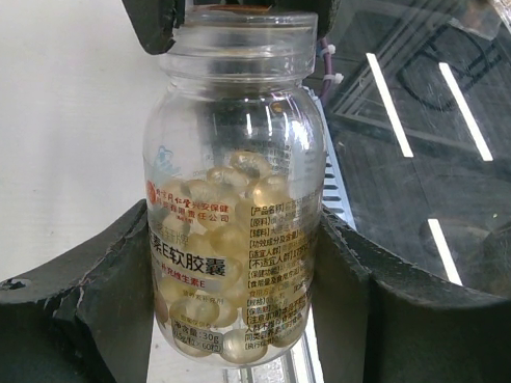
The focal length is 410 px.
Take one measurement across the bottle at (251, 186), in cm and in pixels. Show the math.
Physical size: about 4.6 cm
Edge pixels: (146, 186), (321, 186)
Size in pixels = 321 - 146 = 175 px
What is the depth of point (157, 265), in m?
0.113
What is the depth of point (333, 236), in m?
0.107
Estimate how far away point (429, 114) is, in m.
0.445
